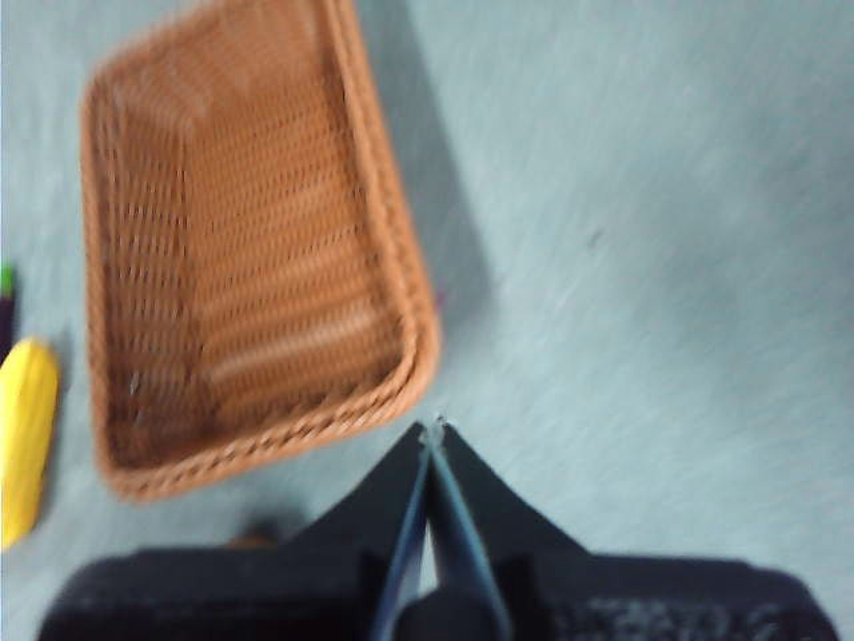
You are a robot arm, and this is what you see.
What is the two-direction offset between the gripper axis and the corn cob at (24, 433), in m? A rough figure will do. 0.26 left and 0.13 down
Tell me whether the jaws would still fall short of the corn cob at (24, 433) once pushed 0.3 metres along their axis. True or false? false
